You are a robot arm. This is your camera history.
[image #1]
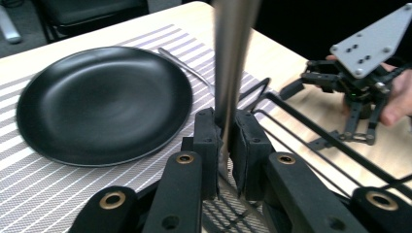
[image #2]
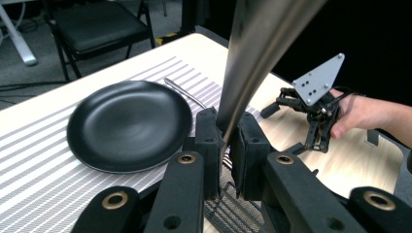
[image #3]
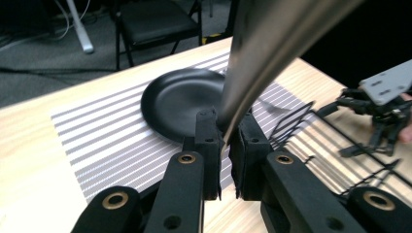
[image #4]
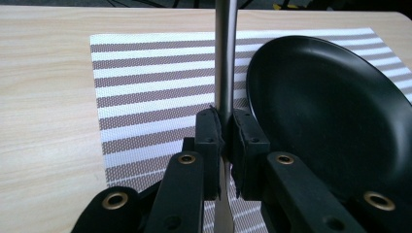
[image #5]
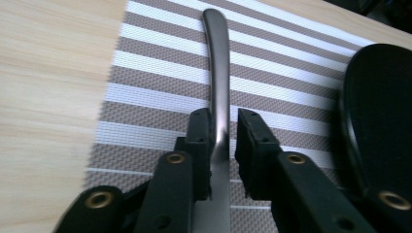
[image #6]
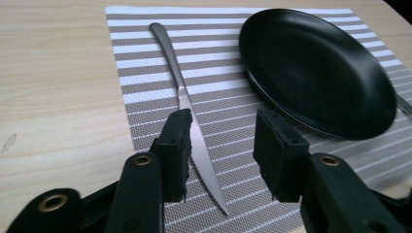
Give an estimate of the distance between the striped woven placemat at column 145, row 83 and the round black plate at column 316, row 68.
distance from the striped woven placemat at column 145, row 83 to the round black plate at column 316, row 68 is roughly 22.3 cm
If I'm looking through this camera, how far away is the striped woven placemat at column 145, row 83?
From the viewpoint of this photo, the striped woven placemat at column 145, row 83 is 22.1 cm away.
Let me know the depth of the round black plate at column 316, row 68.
Seen from the camera, the round black plate at column 316, row 68 lies at a depth of 28.4 cm.
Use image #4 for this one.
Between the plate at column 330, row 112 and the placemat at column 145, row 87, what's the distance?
The direct distance between the plate at column 330, row 112 and the placemat at column 145, row 87 works out to 20.6 cm.
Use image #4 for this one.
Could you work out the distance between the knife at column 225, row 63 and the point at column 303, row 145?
The distance from the knife at column 225, row 63 to the point at column 303, row 145 is 15.7 cm.
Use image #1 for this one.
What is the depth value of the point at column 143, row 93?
The point at column 143, row 93 is at a depth of 30.4 cm.
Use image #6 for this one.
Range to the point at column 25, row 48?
The z-distance from the camera to the point at column 25, row 48 is 21.1 cm.
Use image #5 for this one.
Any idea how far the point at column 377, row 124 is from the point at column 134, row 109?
The point at column 377, row 124 and the point at column 134, row 109 are 16.9 cm apart.
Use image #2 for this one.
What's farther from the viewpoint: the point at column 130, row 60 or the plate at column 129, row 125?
Comparing the plate at column 129, row 125 and the point at column 130, row 60, the more distant object is the point at column 130, row 60.
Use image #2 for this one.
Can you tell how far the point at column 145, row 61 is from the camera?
From where the picture was taken, the point at column 145, row 61 is about 52.5 cm away.
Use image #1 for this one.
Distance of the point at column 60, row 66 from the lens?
The point at column 60, row 66 is at a depth of 29.5 cm.
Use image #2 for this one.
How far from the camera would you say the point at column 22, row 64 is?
The estimated depth of the point at column 22, row 64 from the camera is 142.5 cm.
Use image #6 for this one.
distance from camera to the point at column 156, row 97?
The distance from the camera to the point at column 156, row 97 is 21.5 cm.
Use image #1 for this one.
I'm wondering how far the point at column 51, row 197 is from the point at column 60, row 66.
Measured in 3D, the distance from the point at column 60, row 66 to the point at column 51, row 197 is 18.0 cm.
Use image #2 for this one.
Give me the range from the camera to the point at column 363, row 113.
Measured from the camera, the point at column 363, row 113 is 34.3 cm away.
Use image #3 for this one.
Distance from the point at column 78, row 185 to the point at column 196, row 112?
As the crow flies, the point at column 196, row 112 to the point at column 78, row 185 is 22.5 cm.
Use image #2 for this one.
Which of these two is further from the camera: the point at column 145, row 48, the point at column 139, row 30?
Looking at the point at column 145, row 48 and the point at column 139, row 30, the one further back is the point at column 145, row 48.
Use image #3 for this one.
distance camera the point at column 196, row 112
The distance between the lens and the point at column 196, row 112 is 41.0 cm.
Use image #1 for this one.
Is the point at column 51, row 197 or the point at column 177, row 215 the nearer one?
Between the point at column 51, row 197 and the point at column 177, row 215, the lens is nearest to the point at column 177, row 215.
